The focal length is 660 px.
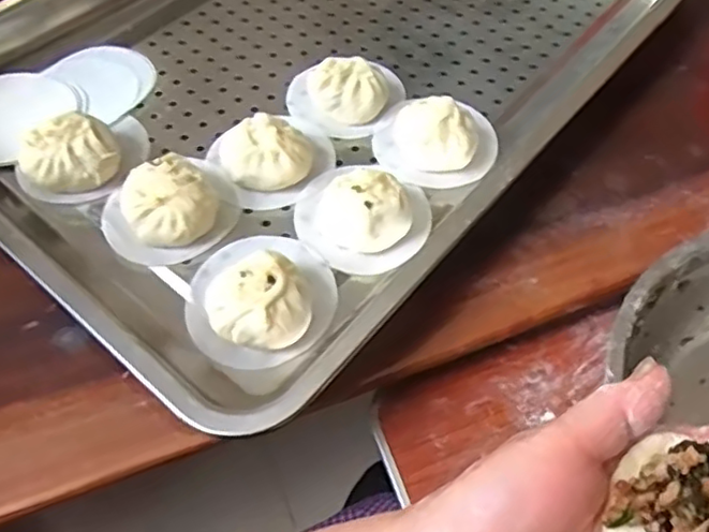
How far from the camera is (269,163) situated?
0.42 meters

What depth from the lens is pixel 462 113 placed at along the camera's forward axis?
435 millimetres

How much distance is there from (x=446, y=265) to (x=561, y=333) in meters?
0.09

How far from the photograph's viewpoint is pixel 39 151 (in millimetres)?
429

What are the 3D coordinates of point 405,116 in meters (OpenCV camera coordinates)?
(0.036, -0.104, 0.448)

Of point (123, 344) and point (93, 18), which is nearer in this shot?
point (123, 344)

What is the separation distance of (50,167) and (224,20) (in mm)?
199

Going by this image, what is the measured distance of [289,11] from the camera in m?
0.55

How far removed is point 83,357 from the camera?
38.7 cm

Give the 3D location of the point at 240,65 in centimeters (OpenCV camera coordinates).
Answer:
(-8.7, -15.7, 51.5)

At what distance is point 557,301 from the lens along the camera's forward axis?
1.301 feet

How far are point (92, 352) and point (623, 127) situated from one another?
388mm

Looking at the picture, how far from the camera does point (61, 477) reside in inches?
13.92

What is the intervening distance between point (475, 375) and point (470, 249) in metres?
0.08

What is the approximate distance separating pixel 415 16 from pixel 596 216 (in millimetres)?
236

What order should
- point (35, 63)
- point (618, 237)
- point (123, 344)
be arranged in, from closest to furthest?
1. point (123, 344)
2. point (618, 237)
3. point (35, 63)

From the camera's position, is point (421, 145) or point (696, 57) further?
point (696, 57)

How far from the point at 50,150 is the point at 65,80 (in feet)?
0.35

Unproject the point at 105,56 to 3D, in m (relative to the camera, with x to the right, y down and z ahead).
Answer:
(-0.192, -0.164, 0.520)

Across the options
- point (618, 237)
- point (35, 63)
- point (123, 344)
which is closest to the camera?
point (123, 344)

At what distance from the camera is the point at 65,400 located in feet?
1.23

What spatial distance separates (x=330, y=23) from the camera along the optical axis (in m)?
0.54

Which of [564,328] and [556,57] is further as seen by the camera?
[556,57]
